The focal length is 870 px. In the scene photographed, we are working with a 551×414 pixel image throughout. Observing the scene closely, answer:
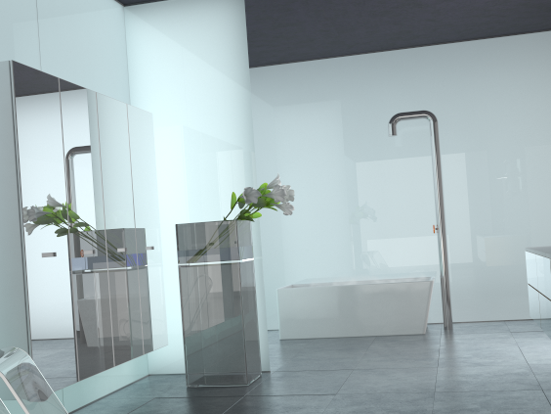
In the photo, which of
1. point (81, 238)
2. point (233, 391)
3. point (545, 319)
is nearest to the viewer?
point (545, 319)

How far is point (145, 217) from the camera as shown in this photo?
7816 mm

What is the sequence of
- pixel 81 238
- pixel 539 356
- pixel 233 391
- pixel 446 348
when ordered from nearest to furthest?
pixel 81 238
pixel 233 391
pixel 539 356
pixel 446 348

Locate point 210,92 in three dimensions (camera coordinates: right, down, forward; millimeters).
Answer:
(-650, -1137, 8643)

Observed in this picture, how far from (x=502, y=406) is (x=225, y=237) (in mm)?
2814

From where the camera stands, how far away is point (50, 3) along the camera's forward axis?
713 centimetres

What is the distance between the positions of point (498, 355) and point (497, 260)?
3307mm

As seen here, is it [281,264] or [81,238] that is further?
[281,264]

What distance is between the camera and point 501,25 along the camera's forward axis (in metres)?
11.3

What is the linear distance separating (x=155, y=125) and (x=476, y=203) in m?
5.05

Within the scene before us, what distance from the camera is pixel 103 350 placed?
6.63m

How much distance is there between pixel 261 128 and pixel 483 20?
3368 mm

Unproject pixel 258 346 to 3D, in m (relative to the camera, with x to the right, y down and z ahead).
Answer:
(-0.16, 1.33, 8.20)

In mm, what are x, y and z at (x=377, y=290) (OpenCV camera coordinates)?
(1269, 1040, 10916)

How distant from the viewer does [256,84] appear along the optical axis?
12500 millimetres

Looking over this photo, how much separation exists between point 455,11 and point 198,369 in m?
5.30

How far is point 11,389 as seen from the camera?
3.33m

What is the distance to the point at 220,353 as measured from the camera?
775 cm

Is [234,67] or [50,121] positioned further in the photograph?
[234,67]

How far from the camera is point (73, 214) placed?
248 inches

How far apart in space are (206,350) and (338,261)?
4.71 meters

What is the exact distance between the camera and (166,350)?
8.68 meters

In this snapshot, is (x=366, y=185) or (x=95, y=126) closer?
(x=95, y=126)
